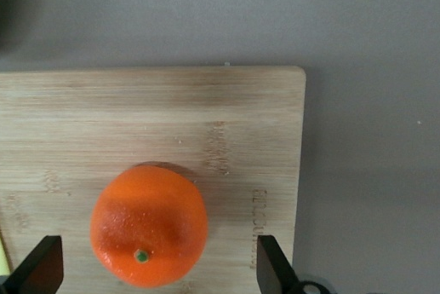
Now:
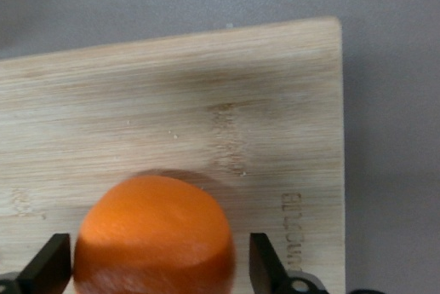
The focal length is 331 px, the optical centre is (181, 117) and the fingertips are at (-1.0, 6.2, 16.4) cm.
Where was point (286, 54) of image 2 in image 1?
[265, 91]
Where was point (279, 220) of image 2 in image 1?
[249, 208]
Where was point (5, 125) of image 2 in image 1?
[47, 121]
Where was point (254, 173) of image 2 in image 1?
[234, 173]
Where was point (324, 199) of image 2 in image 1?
[283, 196]
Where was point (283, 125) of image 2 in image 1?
[259, 141]
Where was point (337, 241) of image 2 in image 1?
[289, 226]
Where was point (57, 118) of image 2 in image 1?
[90, 120]
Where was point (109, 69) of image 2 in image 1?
[135, 88]
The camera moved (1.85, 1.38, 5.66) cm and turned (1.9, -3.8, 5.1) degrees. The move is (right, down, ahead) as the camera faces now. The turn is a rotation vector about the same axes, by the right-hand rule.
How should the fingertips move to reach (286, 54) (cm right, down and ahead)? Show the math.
Same point in image 1: (265, 91)
Lens distortion: small
Corrected for the turn = (265, 91) rotated by (-1.9, 3.8, -5.1) degrees = (286, 93)
Shift in y = 93 − 54 = 39 px
Pixels from centre = 93 − 117 = -24 px
Depth = (focal length × move down − pixels from centre × move ahead) / shift = (331 × 1.38 − (-24) × 5.66) / 39 = (456.78 − (-135.84)) / 39 = 592.62 / 39 = 15.2 cm
Right of the camera = (x − centre x) × depth / focal length = (286 − 181) × 15.2 / 331 = 4.8 cm
Down from the camera = (y − centre y) × depth / focal length = (54 − 117) × 15.2 / 331 = -2.9 cm
From the fingertips = (right, down, depth) − fingertips = (4.8, -2.9, 15.2) − (-1.0, 6.2, 16.4) = (5.8, -9.1, -1.2) cm
Between the fingers? no
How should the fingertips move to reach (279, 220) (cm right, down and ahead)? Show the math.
Same point in image 1: (249, 208)
Lens distortion: small
Corrected for the turn = (249, 208) rotated by (-1.9, 3.8, -5.1) degrees = (282, 214)
Shift in y = 214 − 220 = -6 px, too small to triangulate
Depth by eye ≈ 17.1 cm
Right of the camera = (x − centre x) × depth / focal length = (279 − 181) × 17.1 / 331 = 5.1 cm
Down from the camera = (y − centre y) × depth / focal length = (220 − 117) × 17.1 / 331 = 5.3 cm
From the fingertips = (right, down, depth) − fingertips = (5.1, 5.3, 17.1) − (-1.0, 6.2, 16.4) = (6.1, -0.9, 0.7) cm
Between the fingers? no
